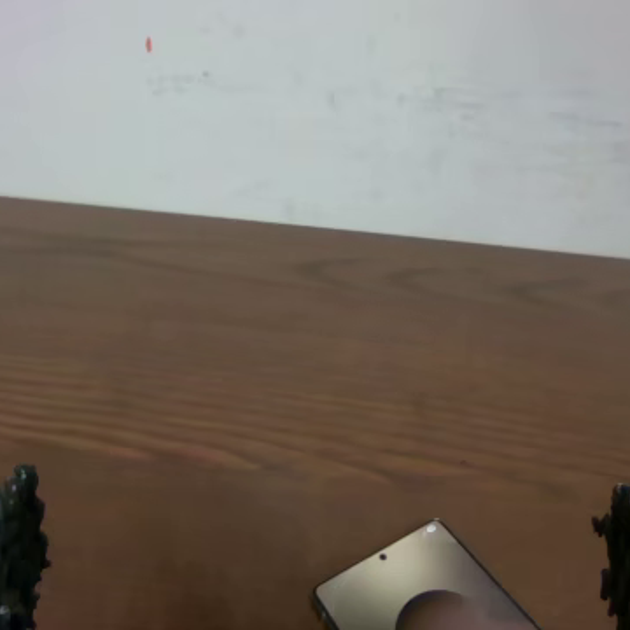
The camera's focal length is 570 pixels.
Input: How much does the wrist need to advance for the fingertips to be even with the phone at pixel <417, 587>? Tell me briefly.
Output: 10.5 centimetres or so.
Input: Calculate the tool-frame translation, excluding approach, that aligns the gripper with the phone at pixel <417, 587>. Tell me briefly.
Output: Translate 3.6 centimetres right and 15.0 centimetres down.
